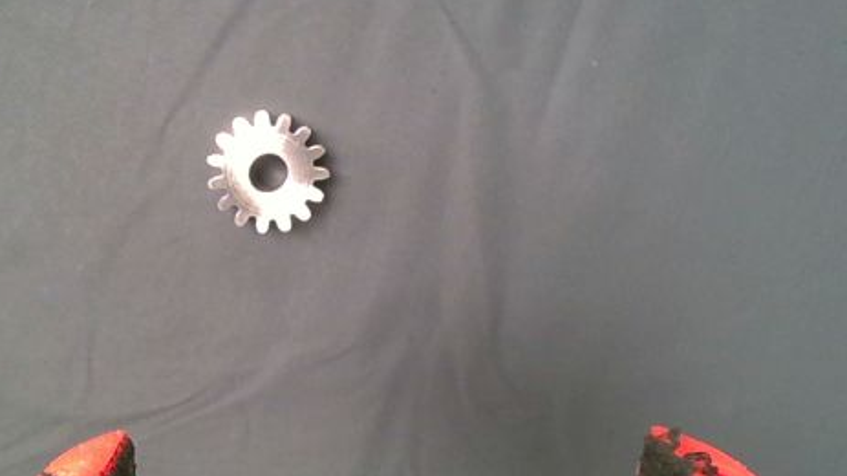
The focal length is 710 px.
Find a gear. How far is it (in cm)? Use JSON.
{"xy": [258, 143], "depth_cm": 29.4}
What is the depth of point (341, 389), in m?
0.342
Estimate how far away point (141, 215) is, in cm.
32.4
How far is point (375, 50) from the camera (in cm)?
31.6
